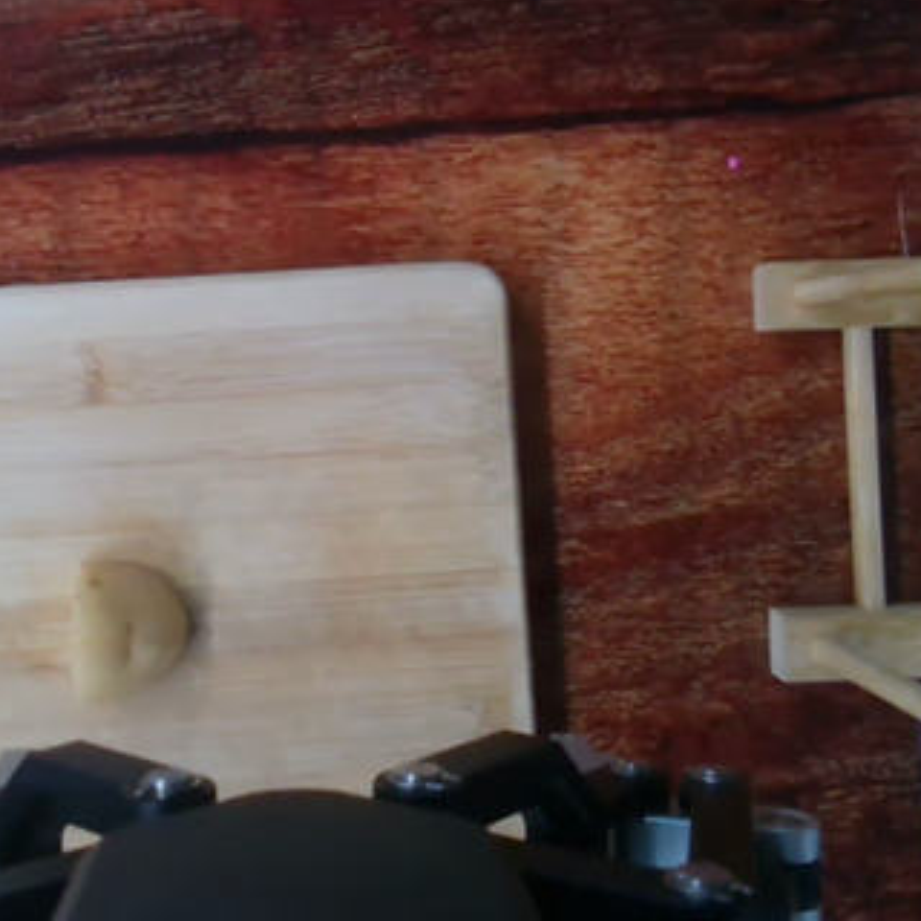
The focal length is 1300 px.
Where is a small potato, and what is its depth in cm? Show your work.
Position in the image: (128, 602)
Edges: (130, 562), (130, 692)
Span in the image = 692 - 562 = 130 px
Actual span ≈ 3.8 cm
Distance = focal length × actual span / span in the image = 1300 × 3.8 / 130 = 38.0 cm
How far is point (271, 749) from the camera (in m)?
0.41
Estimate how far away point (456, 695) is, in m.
0.41
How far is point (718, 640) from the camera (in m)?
0.43
